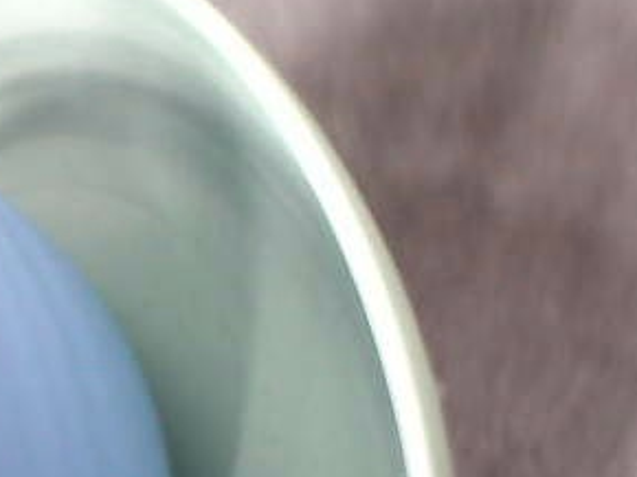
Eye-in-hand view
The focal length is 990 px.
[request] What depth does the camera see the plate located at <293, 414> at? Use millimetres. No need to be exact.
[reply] About 145 mm.
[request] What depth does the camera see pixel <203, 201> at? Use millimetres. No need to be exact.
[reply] About 159 mm.
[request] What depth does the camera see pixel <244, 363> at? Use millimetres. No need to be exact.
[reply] About 154 mm.
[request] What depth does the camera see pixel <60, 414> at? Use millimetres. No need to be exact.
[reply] About 115 mm.
